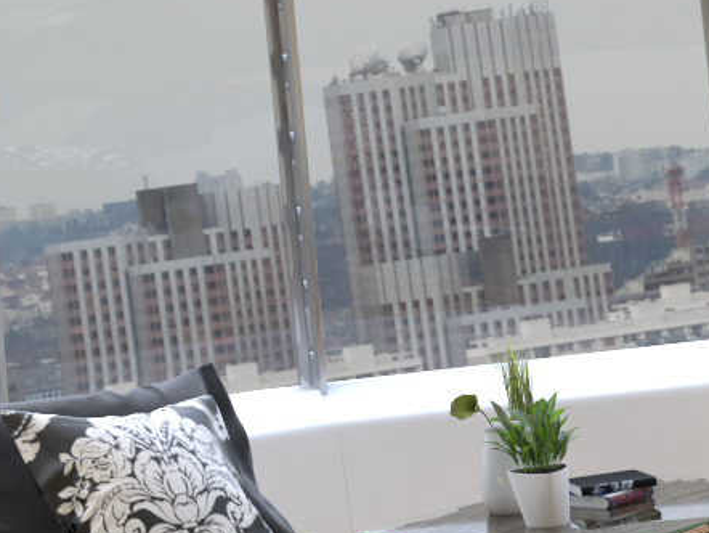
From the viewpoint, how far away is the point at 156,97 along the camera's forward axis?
527 centimetres

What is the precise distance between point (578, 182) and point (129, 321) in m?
1.78

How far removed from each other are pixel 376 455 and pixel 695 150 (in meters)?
1.62

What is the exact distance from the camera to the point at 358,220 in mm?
5595

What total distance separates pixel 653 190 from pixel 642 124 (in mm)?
254

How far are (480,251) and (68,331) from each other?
162 cm

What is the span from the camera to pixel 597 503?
411cm

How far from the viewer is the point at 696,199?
541 centimetres

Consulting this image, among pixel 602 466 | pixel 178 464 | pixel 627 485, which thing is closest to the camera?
pixel 178 464

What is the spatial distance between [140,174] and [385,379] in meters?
1.27

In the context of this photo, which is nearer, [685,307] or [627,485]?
[627,485]

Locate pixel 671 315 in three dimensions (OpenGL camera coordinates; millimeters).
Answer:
(1197, -185, -5558)

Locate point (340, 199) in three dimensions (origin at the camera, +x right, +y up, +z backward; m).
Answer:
(-0.06, 0.26, -5.58)

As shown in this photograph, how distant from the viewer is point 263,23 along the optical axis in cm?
537

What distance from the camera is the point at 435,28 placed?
5333 mm

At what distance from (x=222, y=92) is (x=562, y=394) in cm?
168

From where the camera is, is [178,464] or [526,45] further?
[526,45]

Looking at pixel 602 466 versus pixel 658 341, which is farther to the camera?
pixel 658 341

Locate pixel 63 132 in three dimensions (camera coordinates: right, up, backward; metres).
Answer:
(-1.07, 0.49, -5.16)

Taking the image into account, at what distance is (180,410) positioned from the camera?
146 inches

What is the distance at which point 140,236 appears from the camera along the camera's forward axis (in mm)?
5375

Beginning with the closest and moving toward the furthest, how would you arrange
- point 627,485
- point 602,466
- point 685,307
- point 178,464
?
point 178,464 → point 627,485 → point 602,466 → point 685,307

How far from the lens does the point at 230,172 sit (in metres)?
5.46
